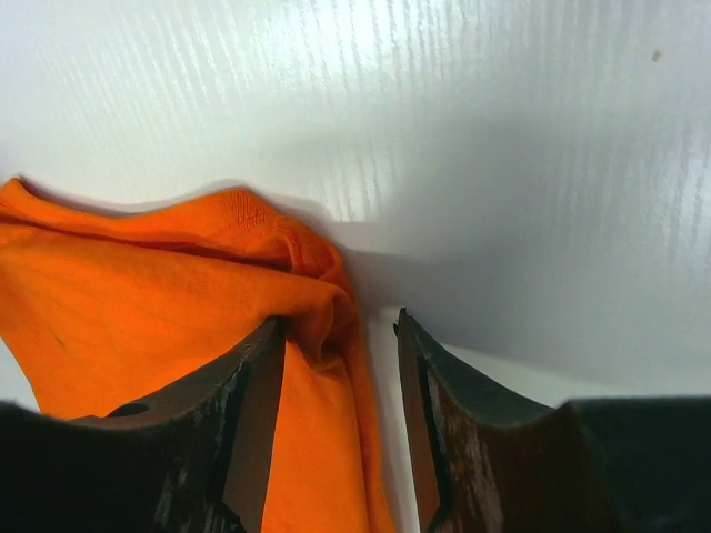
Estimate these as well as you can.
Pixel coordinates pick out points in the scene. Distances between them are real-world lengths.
[INFO] the point at 367,124 → the point at 357,300 length: 6.1 cm
[INFO] the point at 90,98 → the point at 353,380 length: 14.4 cm
[INFO] the point at 673,277 → the point at 111,350 length: 22.6 cm
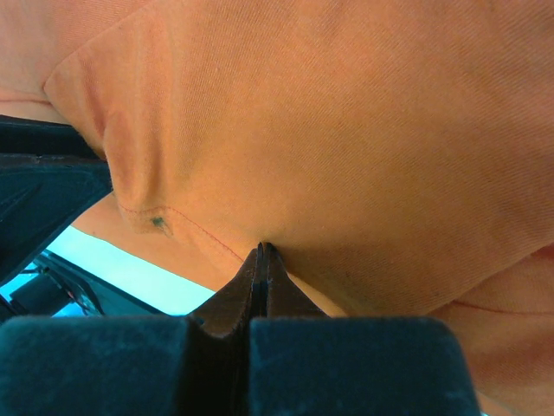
[INFO] the point at 424,306 → the point at 536,99 length: 6.3 cm
[INFO] the point at 480,128 → the point at 91,88 length: 14.7 cm
[INFO] the point at 466,106 → the point at 193,109 length: 8.3 cm
